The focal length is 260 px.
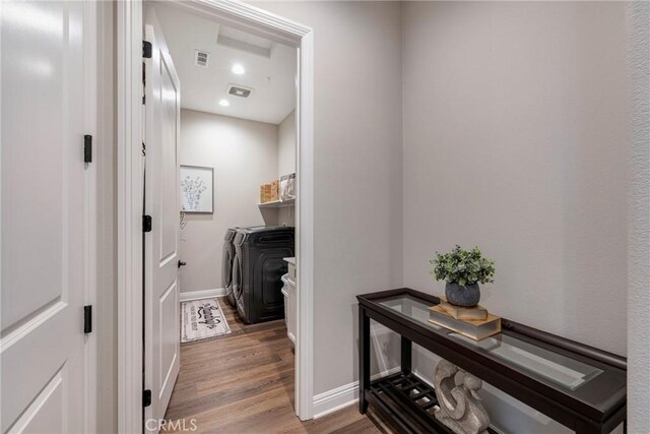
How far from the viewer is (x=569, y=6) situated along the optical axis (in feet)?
3.59

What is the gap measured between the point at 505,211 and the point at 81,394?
6.38 ft

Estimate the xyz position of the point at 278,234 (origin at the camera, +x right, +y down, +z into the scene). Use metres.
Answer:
(-0.55, 0.20, 3.08)

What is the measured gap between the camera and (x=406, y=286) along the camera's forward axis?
1.90m

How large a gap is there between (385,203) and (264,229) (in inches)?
67.1

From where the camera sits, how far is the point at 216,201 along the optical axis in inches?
156

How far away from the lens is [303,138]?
154 centimetres

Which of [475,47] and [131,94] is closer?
[131,94]

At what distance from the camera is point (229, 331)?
2.75 m

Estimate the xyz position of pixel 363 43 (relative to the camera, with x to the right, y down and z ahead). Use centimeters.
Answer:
(26, -117, 175)

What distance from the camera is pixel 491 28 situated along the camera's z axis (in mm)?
1384

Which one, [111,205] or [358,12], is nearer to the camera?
[111,205]

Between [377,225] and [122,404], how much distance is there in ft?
5.29

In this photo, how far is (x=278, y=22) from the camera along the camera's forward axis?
1476mm

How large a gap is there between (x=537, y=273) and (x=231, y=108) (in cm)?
389

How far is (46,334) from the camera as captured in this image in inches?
28.2

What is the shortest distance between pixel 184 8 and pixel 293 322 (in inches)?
89.4

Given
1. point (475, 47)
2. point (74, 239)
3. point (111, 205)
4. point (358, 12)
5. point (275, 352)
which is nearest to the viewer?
point (74, 239)

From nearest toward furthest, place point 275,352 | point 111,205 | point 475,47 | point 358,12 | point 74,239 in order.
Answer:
point 74,239 → point 111,205 → point 475,47 → point 358,12 → point 275,352

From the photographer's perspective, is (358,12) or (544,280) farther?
(358,12)

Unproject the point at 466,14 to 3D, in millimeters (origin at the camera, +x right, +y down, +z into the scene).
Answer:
(818, -1166, 1500)

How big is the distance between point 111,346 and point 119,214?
22.6 inches

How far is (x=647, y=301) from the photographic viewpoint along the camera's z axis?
56 centimetres
